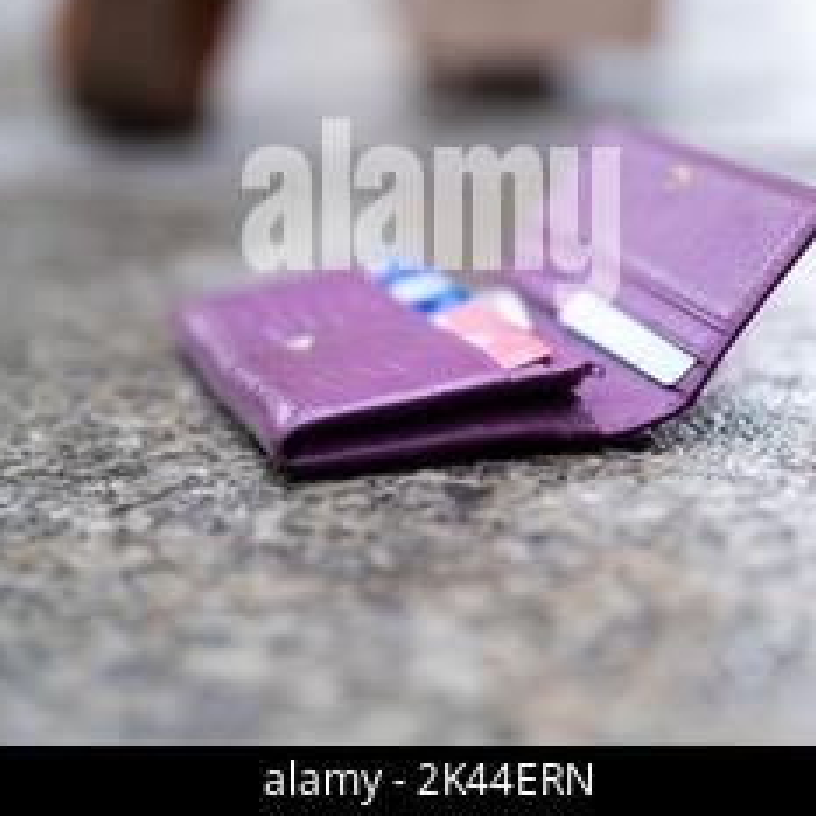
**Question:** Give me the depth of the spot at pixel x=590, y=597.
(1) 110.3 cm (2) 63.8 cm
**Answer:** 2

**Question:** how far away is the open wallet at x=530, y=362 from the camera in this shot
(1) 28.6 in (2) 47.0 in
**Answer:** 1

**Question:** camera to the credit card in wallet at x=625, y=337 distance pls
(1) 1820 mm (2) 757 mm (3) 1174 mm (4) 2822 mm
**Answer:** 2

